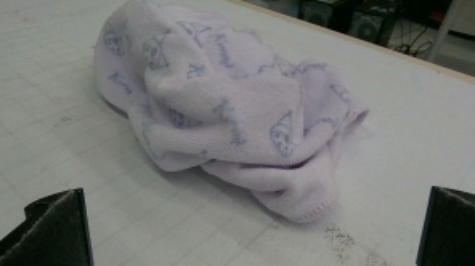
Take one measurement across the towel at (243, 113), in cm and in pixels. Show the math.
Actual size ≈ 20.4 cm
Endpoints: (94, 54), (338, 151)
Size in pixels = √((338 - 94)² + (151 - 54)²) = 263 px
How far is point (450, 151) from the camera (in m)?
0.273
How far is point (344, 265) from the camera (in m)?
0.189
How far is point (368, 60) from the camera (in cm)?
39.5
